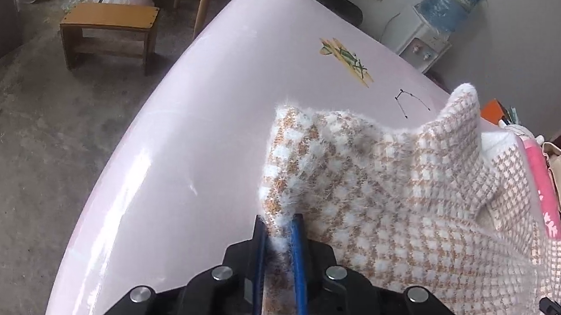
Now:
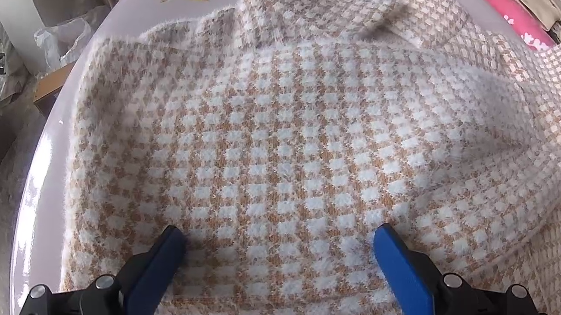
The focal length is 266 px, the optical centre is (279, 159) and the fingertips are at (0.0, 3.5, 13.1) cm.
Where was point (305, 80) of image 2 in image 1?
[466, 264]
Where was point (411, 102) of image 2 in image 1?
[501, 288]
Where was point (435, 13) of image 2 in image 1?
[515, 199]
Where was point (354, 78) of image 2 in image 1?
[483, 266]
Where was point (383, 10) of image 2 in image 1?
[494, 191]
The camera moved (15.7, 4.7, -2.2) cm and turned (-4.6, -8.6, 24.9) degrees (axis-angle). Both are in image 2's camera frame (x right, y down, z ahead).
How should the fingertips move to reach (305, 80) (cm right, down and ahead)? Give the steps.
Same point in image 1: (466, 264)
Lens distortion: too large to triangulate
Depth ≈ 15.9 cm
Right of the camera ≈ 1.7 cm
Down from the camera ≈ -4.9 cm
From the fingertips = (right, down, depth) − fingertips = (1.7, -4.9, 15.9) − (0.0, 3.5, 13.1) = (1.7, -8.4, 2.8) cm
Is that point where the fingertips would close? no
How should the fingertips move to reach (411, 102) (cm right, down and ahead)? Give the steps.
Same point in image 1: (501, 288)
Lens distortion: too large to triangulate
Depth ≈ 14.7 cm
Right of the camera ≈ 8.2 cm
Down from the camera ≈ -3.6 cm
From the fingertips = (right, down, depth) − fingertips = (8.2, -3.6, 14.7) − (0.0, 3.5, 13.1) = (8.2, -7.1, 1.6) cm
Is that point where the fingertips would close? no
